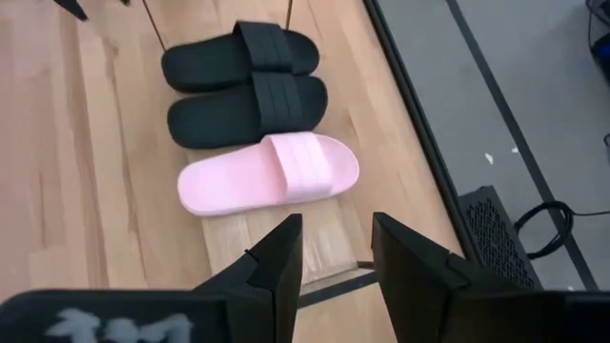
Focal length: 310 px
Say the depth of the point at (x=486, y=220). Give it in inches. approx. 31.9 in
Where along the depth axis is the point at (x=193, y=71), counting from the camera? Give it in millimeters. approx. 461 mm
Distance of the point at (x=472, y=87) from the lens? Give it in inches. approx. 68.6 in
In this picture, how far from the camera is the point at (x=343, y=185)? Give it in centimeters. approx. 43.1 cm
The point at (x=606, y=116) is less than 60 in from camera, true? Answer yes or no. no
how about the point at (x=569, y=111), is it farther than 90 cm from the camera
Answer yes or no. yes
